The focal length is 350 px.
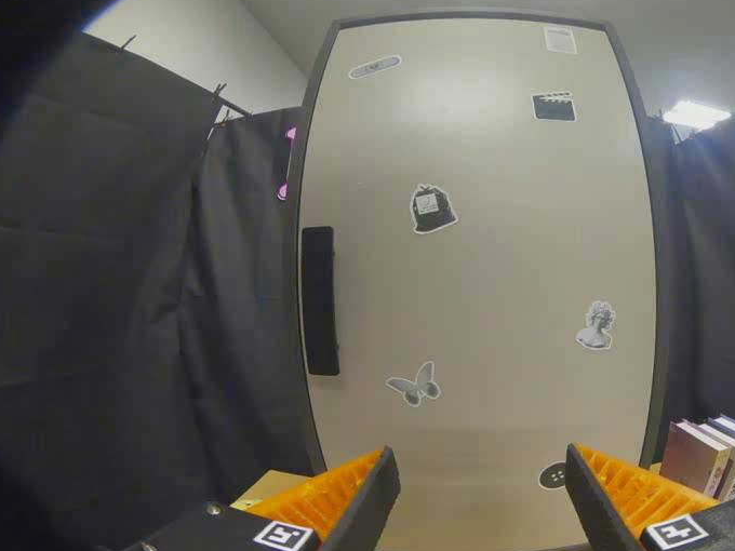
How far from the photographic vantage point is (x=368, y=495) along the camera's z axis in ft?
0.346

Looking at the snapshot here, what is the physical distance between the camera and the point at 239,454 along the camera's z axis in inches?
35.82

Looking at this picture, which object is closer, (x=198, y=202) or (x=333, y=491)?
(x=333, y=491)

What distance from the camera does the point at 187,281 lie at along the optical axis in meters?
1.041

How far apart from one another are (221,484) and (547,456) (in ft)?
3.520

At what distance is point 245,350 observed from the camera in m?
0.994

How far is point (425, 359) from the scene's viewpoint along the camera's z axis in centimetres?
27.6

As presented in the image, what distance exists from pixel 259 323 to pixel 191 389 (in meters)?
0.336

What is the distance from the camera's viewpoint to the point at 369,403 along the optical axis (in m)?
0.286

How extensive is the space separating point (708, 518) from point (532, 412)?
0.754 feet

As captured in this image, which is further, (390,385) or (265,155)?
(265,155)

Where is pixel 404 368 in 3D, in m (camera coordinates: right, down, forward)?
(0.028, 0.087, 0.280)

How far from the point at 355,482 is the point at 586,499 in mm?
89

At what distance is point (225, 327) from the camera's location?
3.305 ft

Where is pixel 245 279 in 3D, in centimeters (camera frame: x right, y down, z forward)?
(-37.9, 0.7, 104.8)

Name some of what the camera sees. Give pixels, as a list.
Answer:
- dark vertical handle [319, 300]
- tall pale cabinet [479, 286]

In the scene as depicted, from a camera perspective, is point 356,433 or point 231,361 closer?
point 356,433

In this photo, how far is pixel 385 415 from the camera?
11.09 inches
